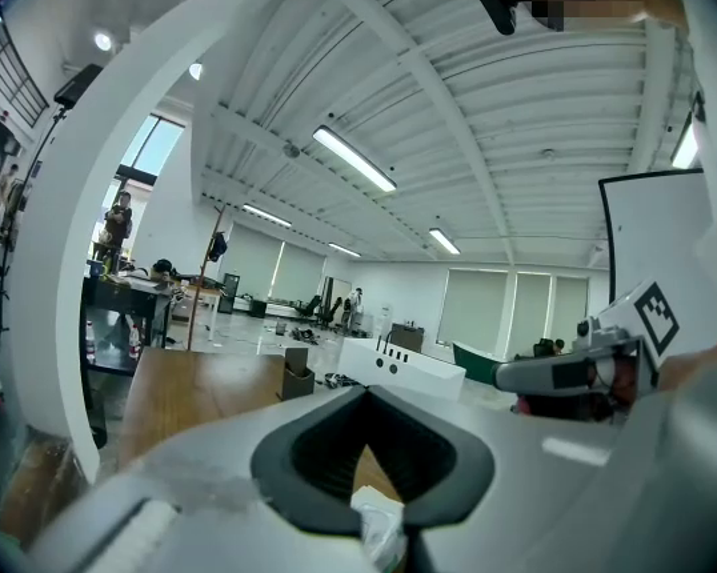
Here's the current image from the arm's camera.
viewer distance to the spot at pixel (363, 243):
5.11 m.
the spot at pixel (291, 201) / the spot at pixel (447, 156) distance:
3.15 m.
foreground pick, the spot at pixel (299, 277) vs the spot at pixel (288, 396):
The spot at pixel (288, 396).
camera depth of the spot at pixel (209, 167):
2.89 m.
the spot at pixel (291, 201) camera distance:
3.91 m.
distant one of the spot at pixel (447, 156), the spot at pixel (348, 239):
The spot at pixel (348, 239).
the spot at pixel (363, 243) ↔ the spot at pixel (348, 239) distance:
0.40 m.
